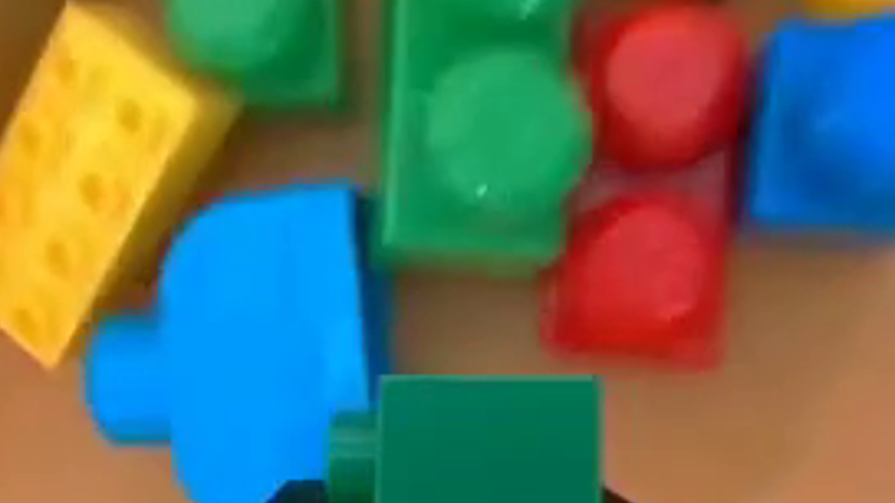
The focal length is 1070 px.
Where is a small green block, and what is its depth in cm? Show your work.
Pixel: (485, 126)
Opposite edges: (388, 61), (569, 71)
Span in the image = √((569 - 388)² + (71 - 61)²) = 181 px
Real span ≈ 3.0 cm
Depth = focal length × real span / span in the image = 1070 × 3.0 / 181 = 17.7 cm
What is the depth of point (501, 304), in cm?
21.4
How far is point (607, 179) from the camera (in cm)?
18.2
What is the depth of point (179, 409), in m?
0.19
